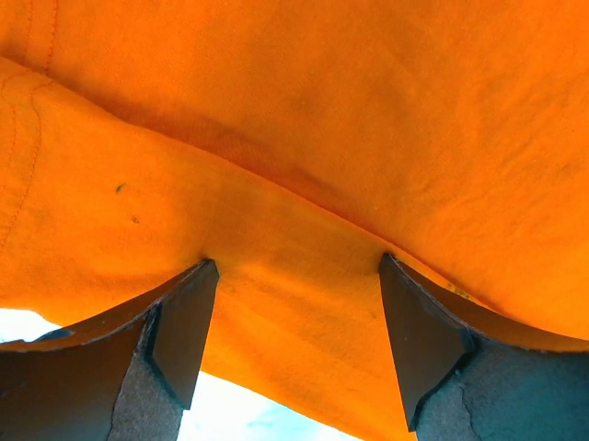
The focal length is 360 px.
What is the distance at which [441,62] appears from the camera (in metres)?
0.119

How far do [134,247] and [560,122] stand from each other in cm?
16.4

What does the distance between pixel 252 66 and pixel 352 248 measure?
0.077m

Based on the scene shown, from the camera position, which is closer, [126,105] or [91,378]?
[91,378]

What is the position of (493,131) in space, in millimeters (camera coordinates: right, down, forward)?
(70, -32, 129)

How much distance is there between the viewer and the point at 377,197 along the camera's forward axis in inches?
5.48

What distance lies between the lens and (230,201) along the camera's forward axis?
0.444ft

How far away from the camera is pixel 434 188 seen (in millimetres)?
138

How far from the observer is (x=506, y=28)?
11.4 cm

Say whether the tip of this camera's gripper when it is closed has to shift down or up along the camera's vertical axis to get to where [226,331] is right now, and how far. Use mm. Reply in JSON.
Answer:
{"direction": "down", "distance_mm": 31}

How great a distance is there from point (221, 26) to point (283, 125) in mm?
37

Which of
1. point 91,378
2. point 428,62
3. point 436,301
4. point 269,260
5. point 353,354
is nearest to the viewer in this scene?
point 91,378

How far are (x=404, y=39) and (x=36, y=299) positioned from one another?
17.1 cm

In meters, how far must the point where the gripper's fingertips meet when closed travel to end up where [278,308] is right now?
0.022

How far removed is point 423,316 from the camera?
97mm

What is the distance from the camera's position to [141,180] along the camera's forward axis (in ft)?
0.426

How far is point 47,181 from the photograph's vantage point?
13.0 centimetres

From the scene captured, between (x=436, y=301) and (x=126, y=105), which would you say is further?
(x=126, y=105)

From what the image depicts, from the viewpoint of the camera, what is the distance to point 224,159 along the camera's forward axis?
0.433 feet

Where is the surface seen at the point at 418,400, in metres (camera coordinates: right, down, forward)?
(0.034, 0.051, 0.103)

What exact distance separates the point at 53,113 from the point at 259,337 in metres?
0.120

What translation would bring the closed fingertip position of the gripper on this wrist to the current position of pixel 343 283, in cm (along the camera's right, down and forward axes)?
(2.0, 0.7, 0.4)

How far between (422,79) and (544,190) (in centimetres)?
6.7

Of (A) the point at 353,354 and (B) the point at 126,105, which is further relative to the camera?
(A) the point at 353,354

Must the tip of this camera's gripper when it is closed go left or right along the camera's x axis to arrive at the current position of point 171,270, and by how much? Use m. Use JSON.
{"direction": "left", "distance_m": 0.050}

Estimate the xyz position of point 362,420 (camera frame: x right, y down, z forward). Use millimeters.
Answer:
(33, 105, 190)

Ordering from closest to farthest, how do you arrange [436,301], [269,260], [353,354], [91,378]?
[91,378]
[436,301]
[269,260]
[353,354]
